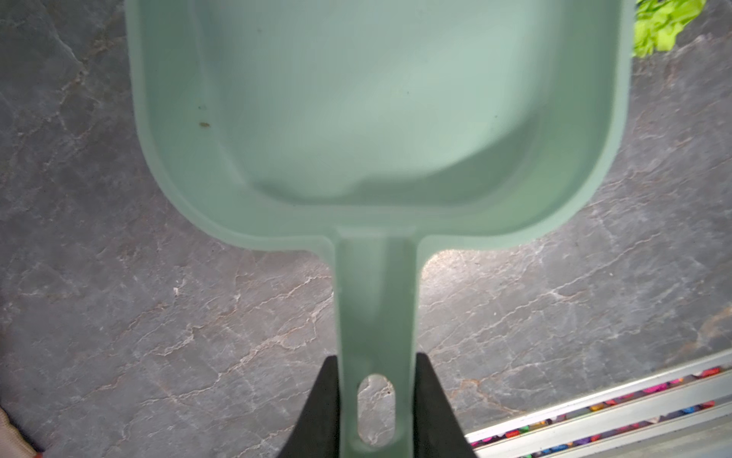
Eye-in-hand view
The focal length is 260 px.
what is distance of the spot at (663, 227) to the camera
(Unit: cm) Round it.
Looks like 16 cm.
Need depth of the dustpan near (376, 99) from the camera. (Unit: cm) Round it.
Its depth is about 11 cm.
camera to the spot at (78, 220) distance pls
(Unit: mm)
I'd estimate 172 mm.
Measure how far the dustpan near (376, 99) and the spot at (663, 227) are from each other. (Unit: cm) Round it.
Roughly 19 cm in a straight line.
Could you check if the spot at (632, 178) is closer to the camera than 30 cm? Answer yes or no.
Yes
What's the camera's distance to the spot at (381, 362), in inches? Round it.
The spot at (381, 362) sits about 3 in away.
